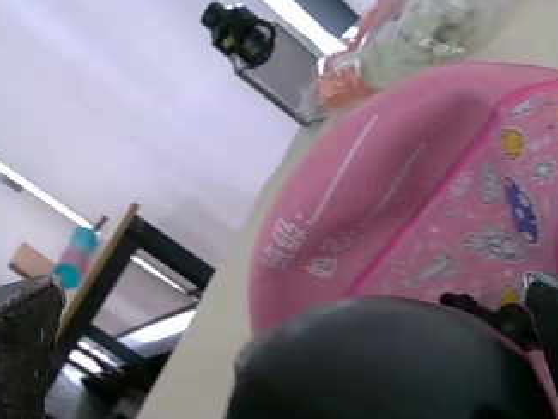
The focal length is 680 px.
further back: the point at (514, 399) or the point at (138, 237) = point at (138, 237)
further back: the point at (545, 352) or the black handle cap @ (382, 416) = point at (545, 352)
further back: the point at (452, 237) or the point at (505, 399) = point at (452, 237)
further back: the point at (36, 297) or the point at (543, 21) = point at (543, 21)
3D dist the black handle cap @ (382, 416) to the point at (138, 237) (inches) = 56.3
the point at (505, 399) / the point at (545, 352) distance (inches) = 0.9
